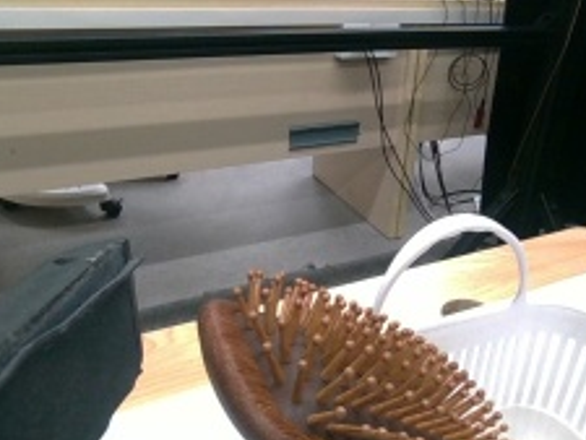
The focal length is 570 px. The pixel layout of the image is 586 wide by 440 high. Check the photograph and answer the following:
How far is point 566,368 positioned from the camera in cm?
28.7

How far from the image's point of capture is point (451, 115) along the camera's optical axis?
1666 mm

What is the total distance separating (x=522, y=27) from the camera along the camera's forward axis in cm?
124.2

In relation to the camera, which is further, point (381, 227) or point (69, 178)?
point (381, 227)

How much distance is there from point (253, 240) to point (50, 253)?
0.572m

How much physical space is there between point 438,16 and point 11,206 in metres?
1.453

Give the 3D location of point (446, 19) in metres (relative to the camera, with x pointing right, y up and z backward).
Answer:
(0.420, 0.545, -1.504)

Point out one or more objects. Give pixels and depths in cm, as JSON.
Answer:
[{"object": "hairbrush", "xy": [339, 391], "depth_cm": 16.3}, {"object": "desk", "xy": [183, 108], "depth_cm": 135.8}]

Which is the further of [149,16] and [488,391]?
[149,16]

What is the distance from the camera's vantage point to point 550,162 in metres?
1.406

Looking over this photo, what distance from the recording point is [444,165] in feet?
6.199

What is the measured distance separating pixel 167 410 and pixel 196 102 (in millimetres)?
1093

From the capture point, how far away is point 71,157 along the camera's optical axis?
1.317 m

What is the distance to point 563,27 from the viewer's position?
1.250 metres

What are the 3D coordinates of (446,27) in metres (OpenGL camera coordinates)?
(0.330, 0.412, -1.182)

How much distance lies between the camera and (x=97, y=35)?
93.8 centimetres

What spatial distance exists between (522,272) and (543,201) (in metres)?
1.296

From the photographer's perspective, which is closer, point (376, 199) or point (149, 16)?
point (149, 16)
